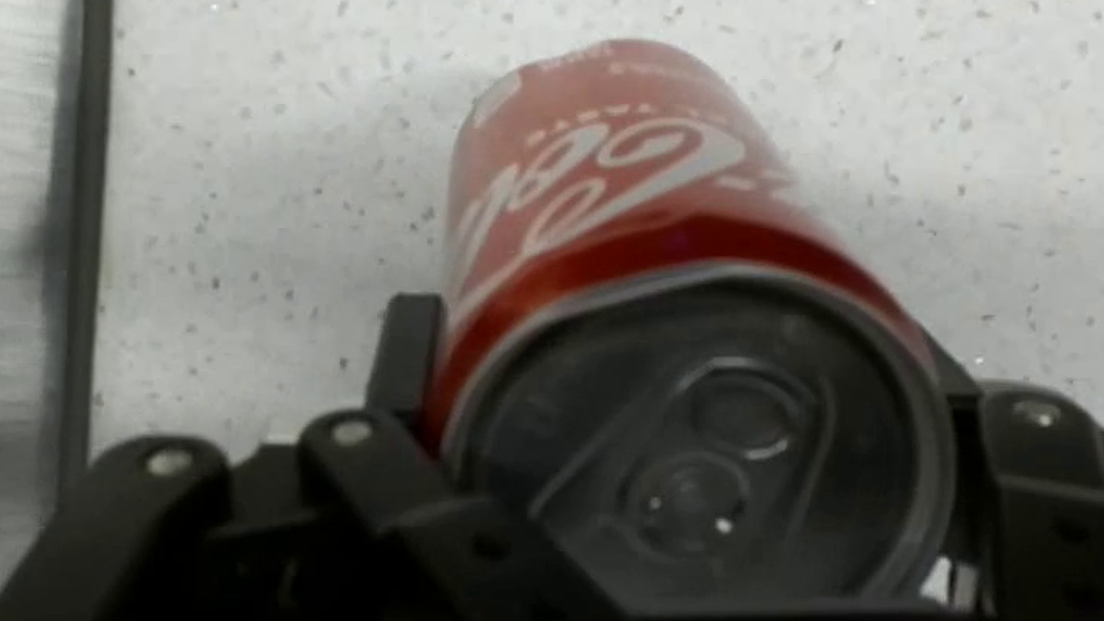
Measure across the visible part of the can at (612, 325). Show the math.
Real size ≈ 5.3 cm
Edges: (446, 325), (916, 325)
Size in the image = 916 - 446 = 470 px
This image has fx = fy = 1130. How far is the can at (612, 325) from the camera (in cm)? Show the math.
Distance = focal length * real size / size in the image = 1130 * 5.3 / 470 = 12.7 cm
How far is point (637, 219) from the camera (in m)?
0.132
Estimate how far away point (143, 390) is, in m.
0.266
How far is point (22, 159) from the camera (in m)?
0.245
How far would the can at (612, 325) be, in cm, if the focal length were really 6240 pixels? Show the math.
Distance = focal length * real size / size in the image = 6240 * 5.3 / 470 = 70.4 cm
